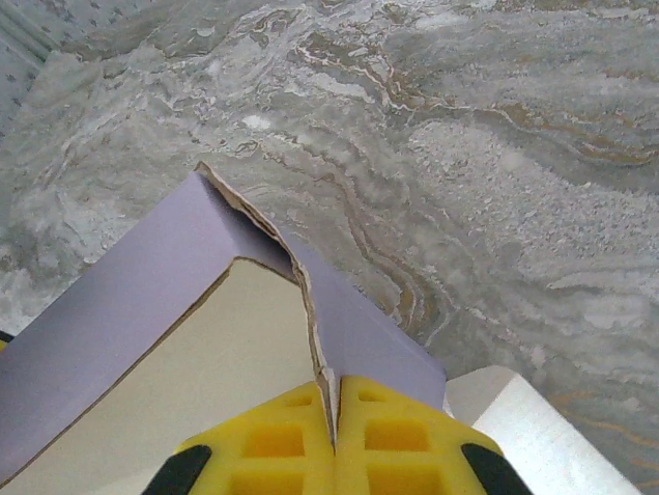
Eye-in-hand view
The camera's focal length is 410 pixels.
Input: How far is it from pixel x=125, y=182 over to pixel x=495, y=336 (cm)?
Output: 34.2 cm
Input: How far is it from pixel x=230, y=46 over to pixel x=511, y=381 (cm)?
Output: 38.5 cm
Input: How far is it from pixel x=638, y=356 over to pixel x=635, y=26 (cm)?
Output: 18.4 cm
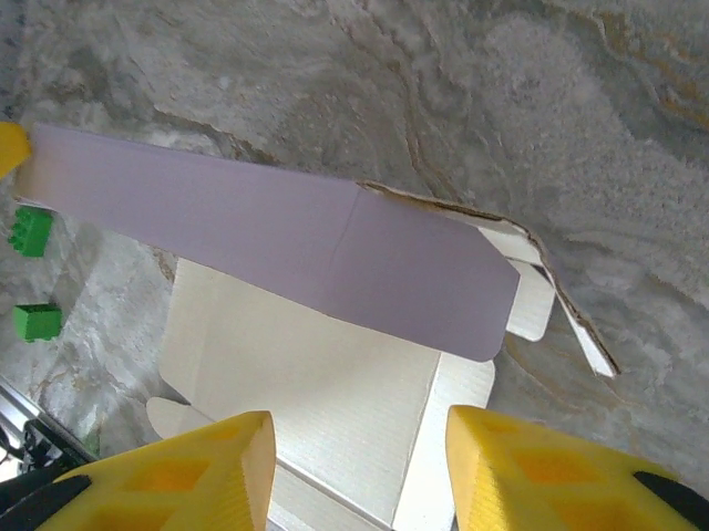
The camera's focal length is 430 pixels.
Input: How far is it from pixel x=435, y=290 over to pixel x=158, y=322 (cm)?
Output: 31.8 cm
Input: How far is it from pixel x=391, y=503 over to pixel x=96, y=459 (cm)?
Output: 31.9 cm
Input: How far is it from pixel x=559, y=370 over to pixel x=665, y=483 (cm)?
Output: 17.5 cm
